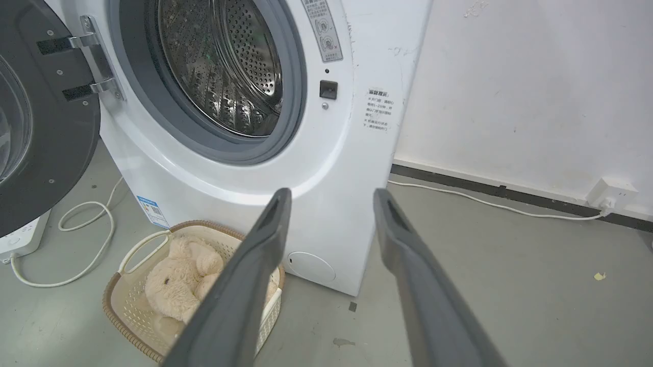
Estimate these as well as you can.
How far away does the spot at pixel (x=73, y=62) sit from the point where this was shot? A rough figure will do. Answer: Around 0.37 m
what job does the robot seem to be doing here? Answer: probably loading or unloading laundry
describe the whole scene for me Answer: A white front-loading washer stands on a grey floor with its round door swung open to the left and its metal drum looking empty. Below it is a cream basket with a fluffy beige plush toy inside, and white cables run along the floor on both sides. Two dark gripper fingers reach in from the bottom of the view, with nothing visibly held between them.
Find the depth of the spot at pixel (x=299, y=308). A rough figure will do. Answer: Around 0.56 m
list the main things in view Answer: washing machine, basket, plush toy, white cables, wall socket, gripper fingers
